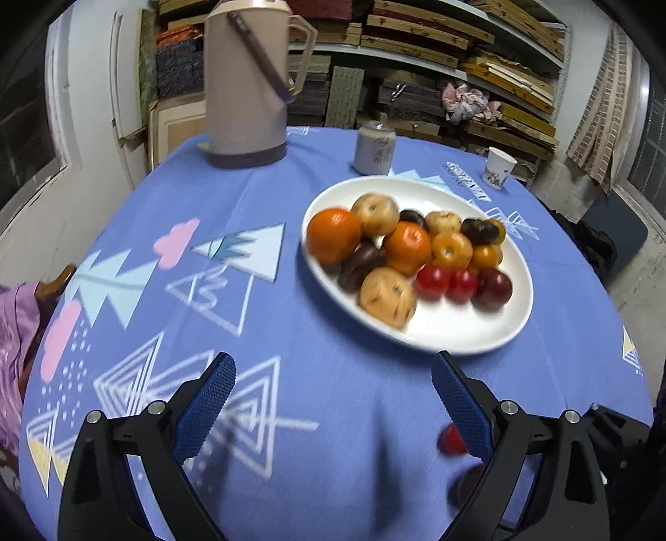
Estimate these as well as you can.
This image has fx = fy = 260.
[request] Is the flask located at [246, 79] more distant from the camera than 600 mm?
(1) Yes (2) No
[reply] (2)
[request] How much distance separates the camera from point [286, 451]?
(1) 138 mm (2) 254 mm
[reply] (1)
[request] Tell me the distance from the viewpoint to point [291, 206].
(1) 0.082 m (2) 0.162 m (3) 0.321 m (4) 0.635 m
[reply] (3)
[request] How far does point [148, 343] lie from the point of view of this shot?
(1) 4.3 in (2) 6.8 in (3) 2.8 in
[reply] (2)
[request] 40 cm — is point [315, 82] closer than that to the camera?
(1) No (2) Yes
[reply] (1)
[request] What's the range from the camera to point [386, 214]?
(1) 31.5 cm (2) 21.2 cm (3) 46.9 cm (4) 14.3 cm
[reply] (2)
